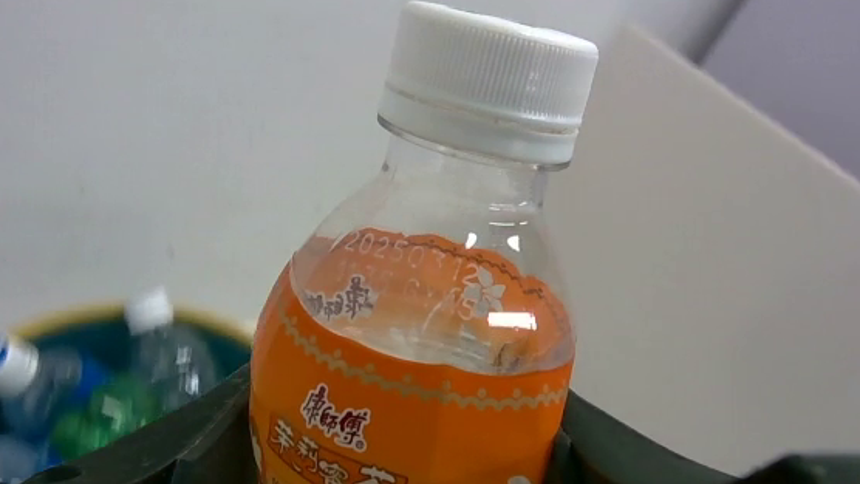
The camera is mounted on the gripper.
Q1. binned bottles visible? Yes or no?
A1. yes

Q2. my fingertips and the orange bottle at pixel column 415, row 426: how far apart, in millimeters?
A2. 68

